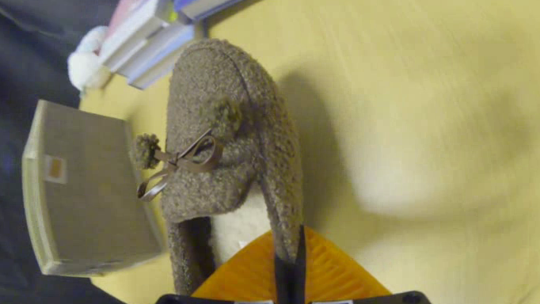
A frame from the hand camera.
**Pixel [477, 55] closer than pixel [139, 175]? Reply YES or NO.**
YES

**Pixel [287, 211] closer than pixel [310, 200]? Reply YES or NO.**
YES

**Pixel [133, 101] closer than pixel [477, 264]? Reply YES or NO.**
NO

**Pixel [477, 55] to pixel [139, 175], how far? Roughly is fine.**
47 centimetres

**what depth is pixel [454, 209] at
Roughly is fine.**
18 centimetres

